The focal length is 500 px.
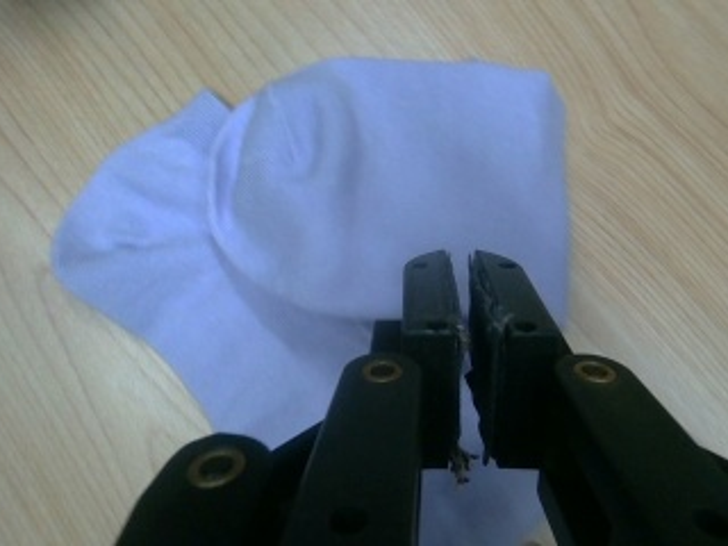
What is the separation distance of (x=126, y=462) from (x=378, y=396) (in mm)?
107

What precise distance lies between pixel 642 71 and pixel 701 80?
0.076 feet

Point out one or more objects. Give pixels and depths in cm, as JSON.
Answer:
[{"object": "white cotton sock", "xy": [383, 194], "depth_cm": 15.8}]

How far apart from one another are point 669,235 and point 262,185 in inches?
5.31

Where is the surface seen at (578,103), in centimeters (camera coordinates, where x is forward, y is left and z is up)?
(16.9, -7.7, 6.0)

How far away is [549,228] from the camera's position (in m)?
0.158

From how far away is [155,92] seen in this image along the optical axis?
0.551ft

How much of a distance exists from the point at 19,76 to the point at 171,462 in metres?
0.163

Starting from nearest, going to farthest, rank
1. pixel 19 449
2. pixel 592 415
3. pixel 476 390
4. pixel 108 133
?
pixel 592 415 → pixel 476 390 → pixel 19 449 → pixel 108 133

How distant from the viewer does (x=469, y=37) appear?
0.572 ft

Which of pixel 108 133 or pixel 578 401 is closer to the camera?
pixel 578 401

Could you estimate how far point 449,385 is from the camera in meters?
0.077

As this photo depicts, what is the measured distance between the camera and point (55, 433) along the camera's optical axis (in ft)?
0.473

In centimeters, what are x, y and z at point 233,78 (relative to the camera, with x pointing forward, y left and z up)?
(16.9, 4.3, 6.5)

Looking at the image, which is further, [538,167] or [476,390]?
[538,167]

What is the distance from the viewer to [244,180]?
0.155 metres

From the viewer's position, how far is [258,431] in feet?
0.469

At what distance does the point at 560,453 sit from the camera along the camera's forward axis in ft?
0.224
